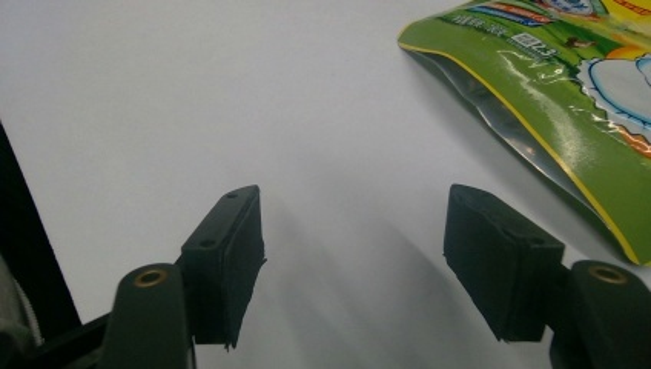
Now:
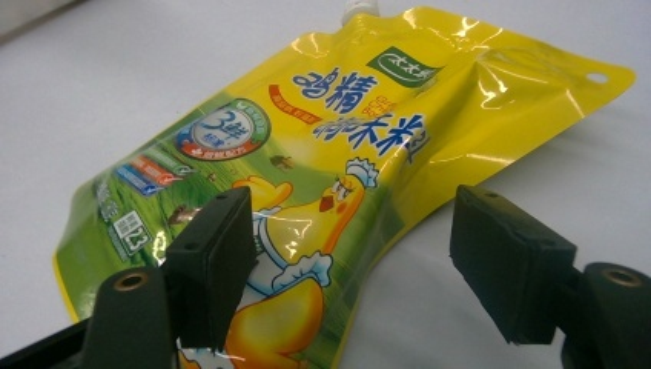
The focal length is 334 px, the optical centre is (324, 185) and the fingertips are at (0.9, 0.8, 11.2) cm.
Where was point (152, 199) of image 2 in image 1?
[539, 28]
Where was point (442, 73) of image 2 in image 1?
out of view
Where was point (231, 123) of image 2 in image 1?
out of view
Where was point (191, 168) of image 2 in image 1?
[560, 17]
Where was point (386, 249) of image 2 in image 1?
out of view
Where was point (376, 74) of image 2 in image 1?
out of view
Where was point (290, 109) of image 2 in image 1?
[621, 1]
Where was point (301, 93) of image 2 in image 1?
out of view
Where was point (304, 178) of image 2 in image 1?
out of view
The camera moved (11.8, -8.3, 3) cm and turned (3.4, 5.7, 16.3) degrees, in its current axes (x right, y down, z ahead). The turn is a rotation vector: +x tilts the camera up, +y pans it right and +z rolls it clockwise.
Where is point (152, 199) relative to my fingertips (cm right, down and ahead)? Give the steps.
Same point in image 1: (539, 28)
Lens distortion: small
With the camera's turn undone = (539, 28) rotated by (-3.4, -5.7, -16.3) degrees = (445, 13)
Shift in x = 445 - 152 = 293 px
Pixels from centre = 445 - 324 = 121 px
Depth = (focal length × move right - pixels from centre × move ahead) / shift = (334 × 11.8 - 121 × 3) / 293 = (3941.2 - 363) / 293 = 3578.2 / 293 = 12.2 cm
Right of the camera = (x - centre x) × depth / focal length = (152 - 324) × 12.2 / 334 = -6.3 cm
Down from the camera = (y - centre y) × depth / focal length = (199 - 185) × 12.2 / 334 = 0.5 cm
From the fingertips = (right, down, depth) - fingertips = (-6.3, 0.5, 12.2) - (0.9, 0.8, 11.2) = (-7.2, -0.3, 1.0) cm
Between the fingers? no
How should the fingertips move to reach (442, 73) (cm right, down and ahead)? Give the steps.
Same point in image 1: out of view, so can't triangulate
Estimated depth ≈ 13.2 cm
Right of the camera = (x - centre x) × depth / focal length = (442 - 324) × 13.2 / 334 = 4.7 cm
Down from the camera = (y - centre y) × depth / focal length = (73 - 185) × 13.2 / 334 = -4.4 cm
From the fingertips = (right, down, depth) - fingertips = (4.7, -4.4, 13.2) - (0.9, 0.8, 11.2) = (3.8, -5.2, 2.0) cm
Between the fingers? no
